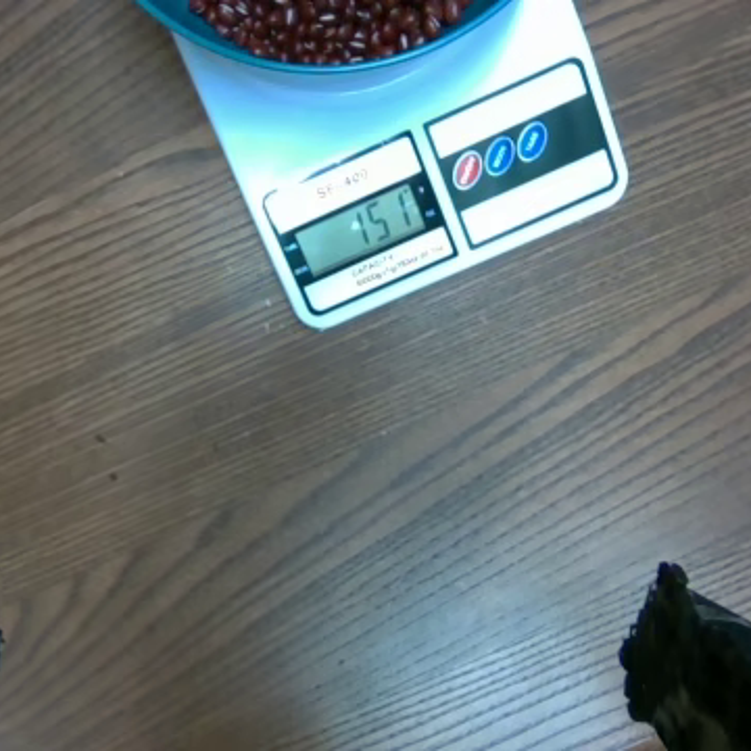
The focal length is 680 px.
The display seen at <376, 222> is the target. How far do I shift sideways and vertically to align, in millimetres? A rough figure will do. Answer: Right: 22 mm, up: 4 mm
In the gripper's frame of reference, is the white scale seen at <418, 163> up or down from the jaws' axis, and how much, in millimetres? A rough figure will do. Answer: Up: 28 mm
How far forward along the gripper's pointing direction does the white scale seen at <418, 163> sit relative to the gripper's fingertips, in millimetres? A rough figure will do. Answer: 222 mm
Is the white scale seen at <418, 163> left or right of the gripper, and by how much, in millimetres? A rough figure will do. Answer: Right: 39 mm
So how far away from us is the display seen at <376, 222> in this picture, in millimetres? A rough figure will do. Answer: 289 mm
